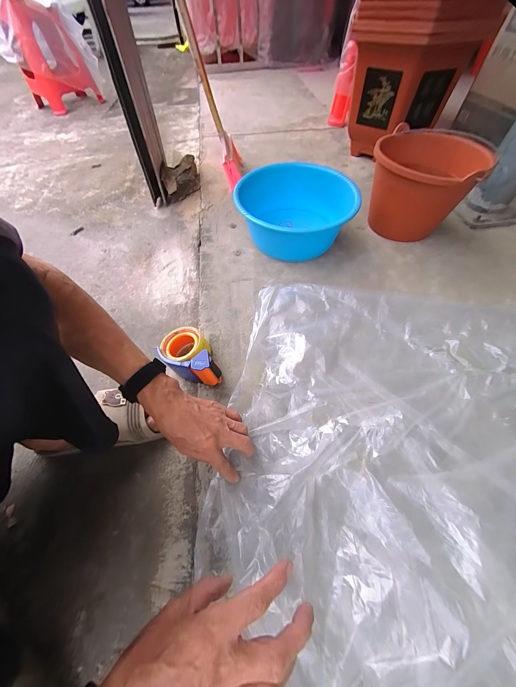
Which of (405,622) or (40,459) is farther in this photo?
(40,459)

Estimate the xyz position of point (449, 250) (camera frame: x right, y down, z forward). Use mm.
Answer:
(536, -260, 711)

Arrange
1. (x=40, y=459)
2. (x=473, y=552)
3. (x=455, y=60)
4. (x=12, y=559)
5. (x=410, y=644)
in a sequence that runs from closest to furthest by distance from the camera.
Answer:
(x=410, y=644) < (x=473, y=552) < (x=12, y=559) < (x=40, y=459) < (x=455, y=60)

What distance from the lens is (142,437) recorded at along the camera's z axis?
43.9 centimetres

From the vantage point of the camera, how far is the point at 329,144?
115.8 cm

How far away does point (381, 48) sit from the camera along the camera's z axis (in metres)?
0.721

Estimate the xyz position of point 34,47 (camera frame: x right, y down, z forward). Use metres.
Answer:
(-1.211, -1.604, 1.381)

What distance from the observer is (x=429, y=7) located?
0.635 metres

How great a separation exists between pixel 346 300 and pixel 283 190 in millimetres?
410

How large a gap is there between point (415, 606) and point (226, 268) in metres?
0.698

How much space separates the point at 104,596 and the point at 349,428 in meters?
0.430

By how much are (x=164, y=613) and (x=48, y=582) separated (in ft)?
0.867

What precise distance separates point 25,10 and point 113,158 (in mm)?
1017

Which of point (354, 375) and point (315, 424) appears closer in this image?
point (315, 424)

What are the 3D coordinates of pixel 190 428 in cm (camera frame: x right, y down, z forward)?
(-9.4, 11.8, 35.3)

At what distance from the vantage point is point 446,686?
27.0 cm

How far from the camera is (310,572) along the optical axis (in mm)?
342

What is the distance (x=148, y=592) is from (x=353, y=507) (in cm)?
31.0

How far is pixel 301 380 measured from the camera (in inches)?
19.14

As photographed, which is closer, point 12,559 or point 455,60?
point 12,559

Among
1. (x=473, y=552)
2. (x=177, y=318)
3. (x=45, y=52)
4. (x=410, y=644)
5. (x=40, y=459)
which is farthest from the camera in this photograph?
(x=45, y=52)

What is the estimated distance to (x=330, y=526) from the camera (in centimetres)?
37.3

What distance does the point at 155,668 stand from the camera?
0.199 m
